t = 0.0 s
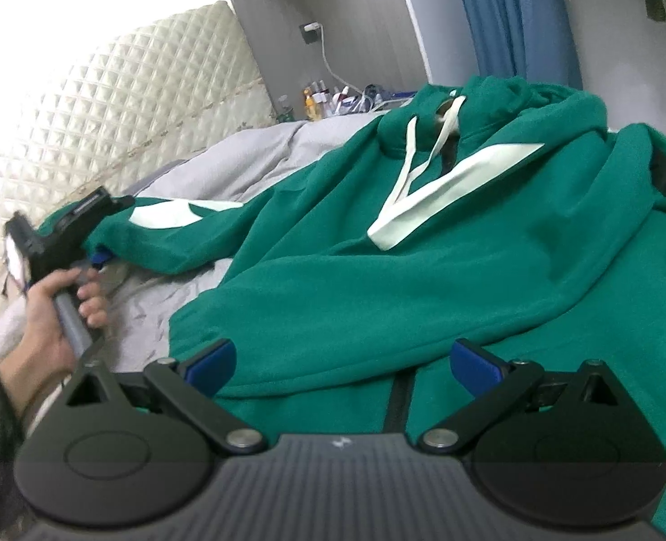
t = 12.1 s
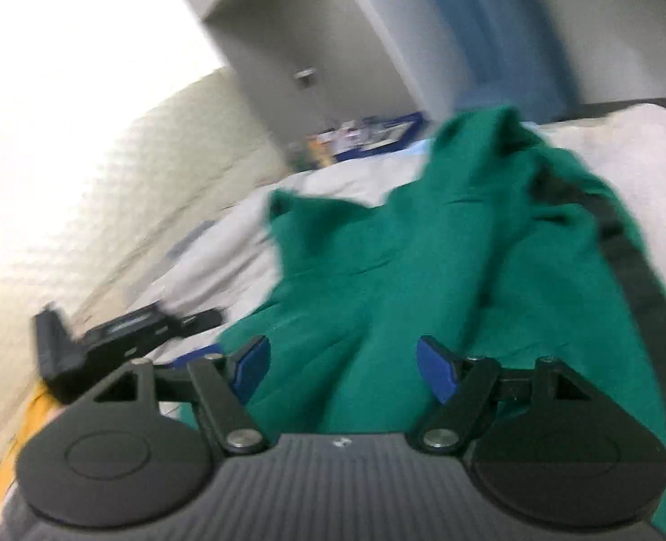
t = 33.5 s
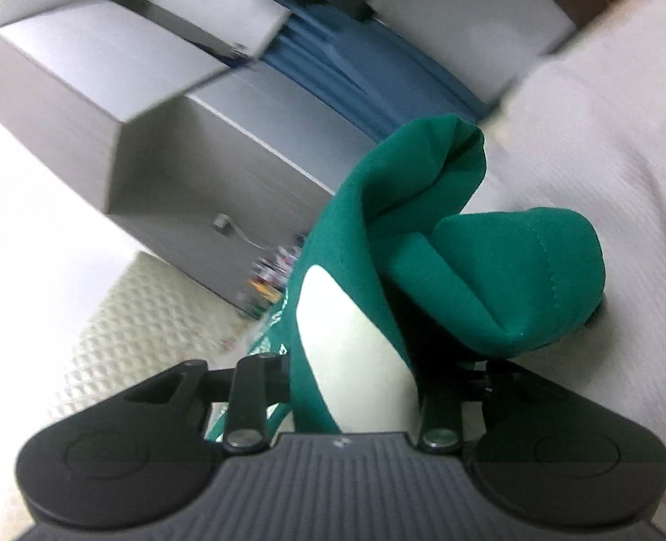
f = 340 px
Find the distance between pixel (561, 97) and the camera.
24.1 cm
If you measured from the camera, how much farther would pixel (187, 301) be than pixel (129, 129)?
23.8 cm
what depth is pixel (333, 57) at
101.4 cm
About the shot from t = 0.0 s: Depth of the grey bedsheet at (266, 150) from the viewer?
60.6 cm
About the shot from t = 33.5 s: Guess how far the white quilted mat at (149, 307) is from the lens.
103.3 cm
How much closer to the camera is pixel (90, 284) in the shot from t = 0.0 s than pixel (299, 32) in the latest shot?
117.8 cm
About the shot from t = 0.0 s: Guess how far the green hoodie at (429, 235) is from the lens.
28.7 cm
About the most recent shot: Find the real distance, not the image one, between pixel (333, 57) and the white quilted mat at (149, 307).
108.9 cm
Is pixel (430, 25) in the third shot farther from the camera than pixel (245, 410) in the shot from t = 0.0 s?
yes
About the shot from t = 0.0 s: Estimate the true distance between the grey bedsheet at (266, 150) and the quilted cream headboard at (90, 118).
51.3 cm
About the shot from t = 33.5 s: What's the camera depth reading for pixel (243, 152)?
124.2 cm
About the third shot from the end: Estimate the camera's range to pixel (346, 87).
121.5 cm
